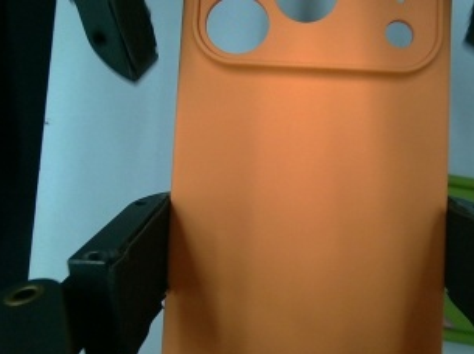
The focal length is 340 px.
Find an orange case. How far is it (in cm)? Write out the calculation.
Pixel: (310, 171)
Opposite edges: (174, 183), (445, 189)
Size in pixels = sqrt((445 - 174)^2 + (189 - 183)^2) = 271 px
Actual size ≈ 6.5 cm
Distance from the camera = focal length * actual size / size in pixels = 340 * 6.5 / 271 = 8.2 cm
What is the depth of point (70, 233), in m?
0.168
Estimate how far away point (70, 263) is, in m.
0.057
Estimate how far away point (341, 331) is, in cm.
7.9
